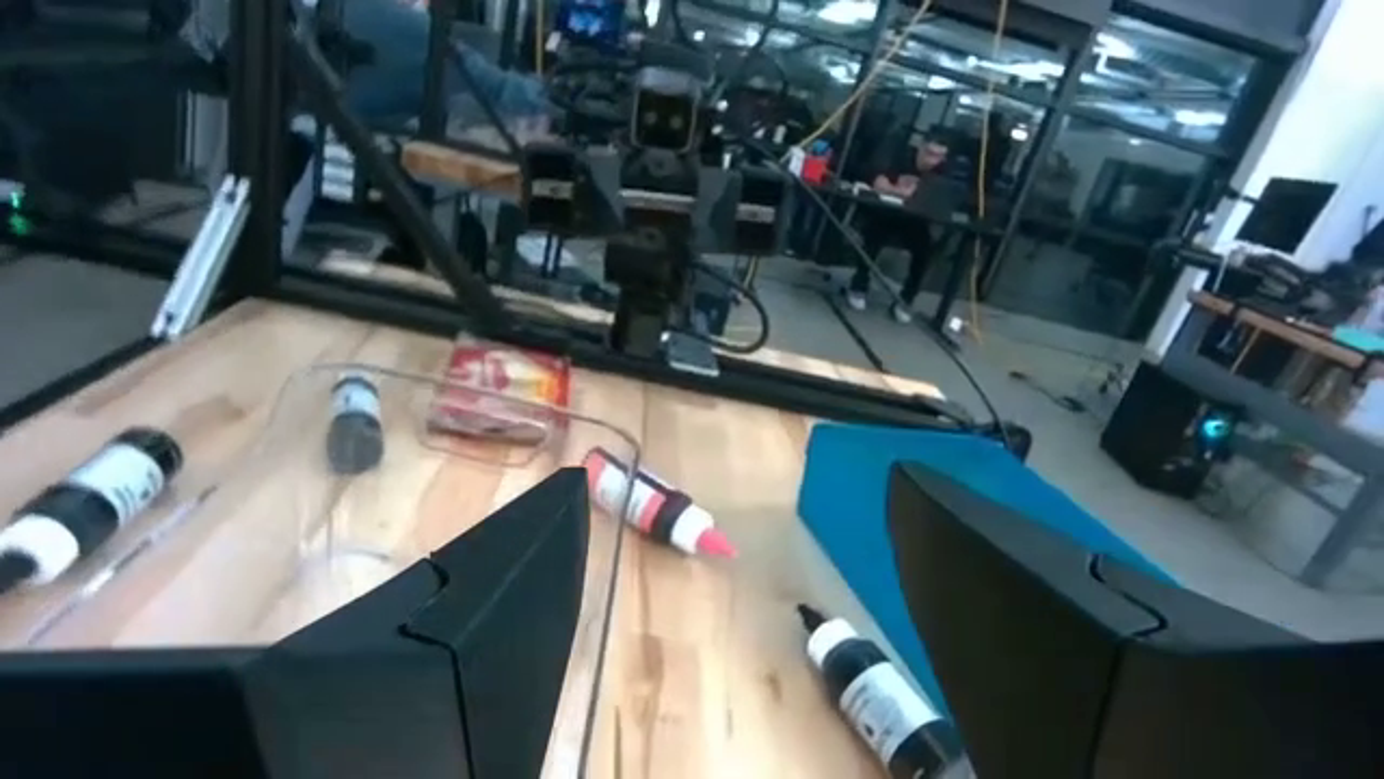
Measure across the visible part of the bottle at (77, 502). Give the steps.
Actual span ≈ 3.3 cm
Edge pixels: (62, 481), (104, 539)
Span in the image = √((104 − 62)² + (539 − 481)²) = 72 px
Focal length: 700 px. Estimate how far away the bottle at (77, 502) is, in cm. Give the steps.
Distance from the camera = focal length × actual span ÷ span in the image = 700 × 3.3 ÷ 72 = 32.1 cm
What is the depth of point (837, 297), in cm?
475.4
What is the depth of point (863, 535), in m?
0.46
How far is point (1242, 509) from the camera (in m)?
3.06
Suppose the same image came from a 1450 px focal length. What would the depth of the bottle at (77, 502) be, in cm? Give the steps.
Distance from the camera = focal length × actual span ÷ span in the image = 1450 × 3.3 ÷ 72 = 66.5 cm
